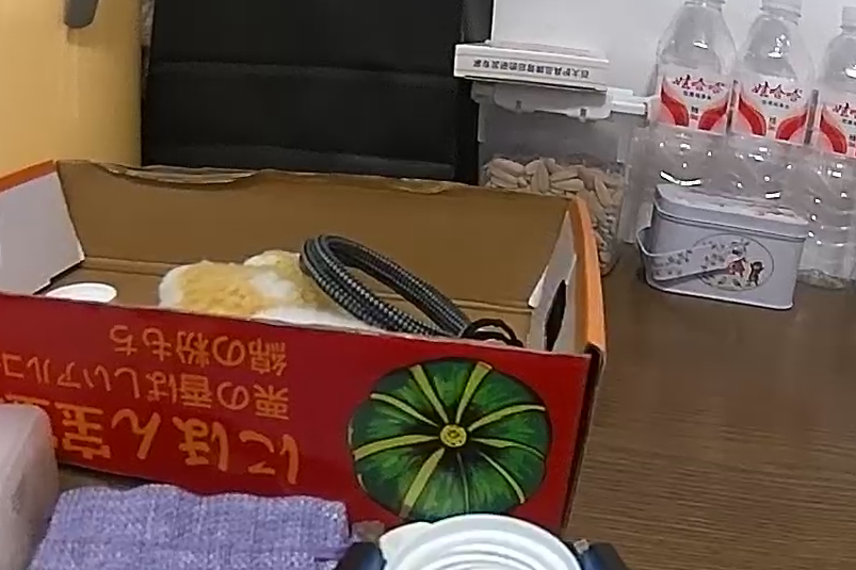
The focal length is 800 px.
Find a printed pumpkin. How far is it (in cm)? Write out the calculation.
Location: (448, 436)
Opposite edges: (350, 446), (551, 428)
Apparent span = sqrt((551 - 350)**2 + (446 - 428)**2) = 202 px
Actual span ~ 6.0 cm
Depth = focal length * actual span / apparent span = 800 * 6.0 / 202 = 23.8 cm
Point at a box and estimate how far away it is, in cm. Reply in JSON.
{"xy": [394, 426], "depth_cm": 23.1}
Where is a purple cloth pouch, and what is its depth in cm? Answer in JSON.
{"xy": [151, 551], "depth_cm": 20.4}
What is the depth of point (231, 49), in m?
0.54
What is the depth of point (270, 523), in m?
0.22
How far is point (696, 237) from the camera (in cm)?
51.0
